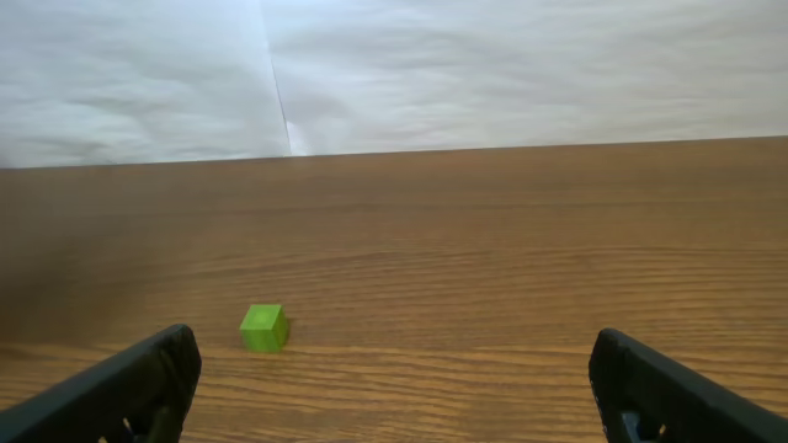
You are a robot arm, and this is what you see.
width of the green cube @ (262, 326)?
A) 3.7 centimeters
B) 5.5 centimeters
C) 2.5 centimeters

A

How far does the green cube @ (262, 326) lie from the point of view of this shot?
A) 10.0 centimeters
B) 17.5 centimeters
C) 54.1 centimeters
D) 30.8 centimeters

D

